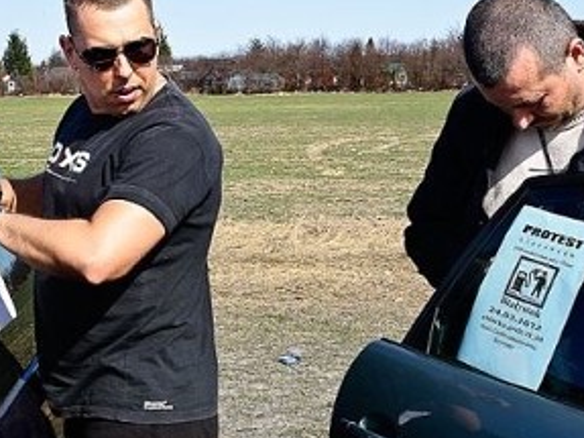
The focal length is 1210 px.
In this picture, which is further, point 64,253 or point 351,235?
point 351,235

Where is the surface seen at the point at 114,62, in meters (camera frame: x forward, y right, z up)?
(2.60, -0.38, 0.33)

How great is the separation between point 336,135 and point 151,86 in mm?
32827

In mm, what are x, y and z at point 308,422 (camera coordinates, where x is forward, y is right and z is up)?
(5672, 77, -960)

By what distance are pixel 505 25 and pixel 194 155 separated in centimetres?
80

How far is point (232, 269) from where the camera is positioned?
1050 centimetres

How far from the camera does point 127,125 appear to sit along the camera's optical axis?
2.65 m

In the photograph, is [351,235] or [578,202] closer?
[578,202]

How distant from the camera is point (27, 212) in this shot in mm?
3078

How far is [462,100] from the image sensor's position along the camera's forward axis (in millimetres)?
3269

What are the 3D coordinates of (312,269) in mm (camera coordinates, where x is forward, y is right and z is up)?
(10404, 176, -439)

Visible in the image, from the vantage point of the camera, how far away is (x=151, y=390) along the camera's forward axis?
8.50 feet

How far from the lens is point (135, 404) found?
8.49 ft

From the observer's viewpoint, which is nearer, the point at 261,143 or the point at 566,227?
the point at 566,227

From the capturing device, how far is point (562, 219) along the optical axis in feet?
7.88

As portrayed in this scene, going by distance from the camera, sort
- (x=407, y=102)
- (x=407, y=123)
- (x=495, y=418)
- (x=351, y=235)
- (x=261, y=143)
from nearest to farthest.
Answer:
(x=495, y=418), (x=351, y=235), (x=261, y=143), (x=407, y=123), (x=407, y=102)

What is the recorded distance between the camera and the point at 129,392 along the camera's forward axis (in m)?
2.59

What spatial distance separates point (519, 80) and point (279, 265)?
7964 mm

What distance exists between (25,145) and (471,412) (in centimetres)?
3072

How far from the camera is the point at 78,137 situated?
279 cm

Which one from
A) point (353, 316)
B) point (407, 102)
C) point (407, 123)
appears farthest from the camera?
point (407, 102)

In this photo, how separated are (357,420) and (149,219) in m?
0.60

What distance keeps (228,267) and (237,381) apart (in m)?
4.17
